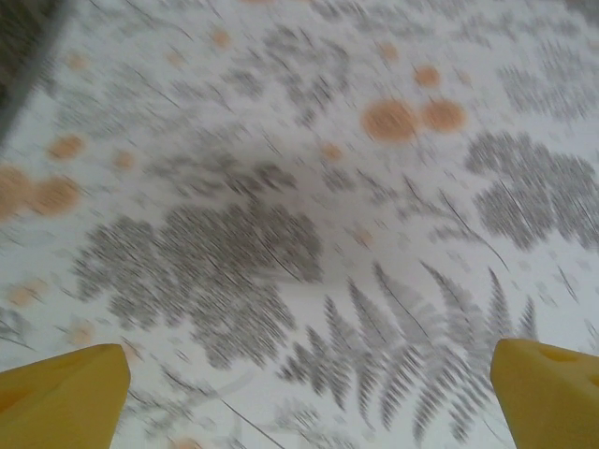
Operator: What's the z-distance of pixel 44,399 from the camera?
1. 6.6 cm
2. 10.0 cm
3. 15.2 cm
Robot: 1. 6.6 cm
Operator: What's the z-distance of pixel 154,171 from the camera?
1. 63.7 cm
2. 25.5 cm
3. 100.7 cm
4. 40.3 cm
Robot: 2. 25.5 cm
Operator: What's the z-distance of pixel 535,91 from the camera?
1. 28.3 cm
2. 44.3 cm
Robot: 1. 28.3 cm
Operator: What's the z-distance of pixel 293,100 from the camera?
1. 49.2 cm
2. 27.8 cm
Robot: 2. 27.8 cm
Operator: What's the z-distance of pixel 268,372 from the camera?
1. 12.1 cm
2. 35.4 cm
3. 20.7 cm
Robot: 3. 20.7 cm
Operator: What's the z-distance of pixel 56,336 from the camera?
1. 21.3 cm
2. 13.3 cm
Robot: 1. 21.3 cm
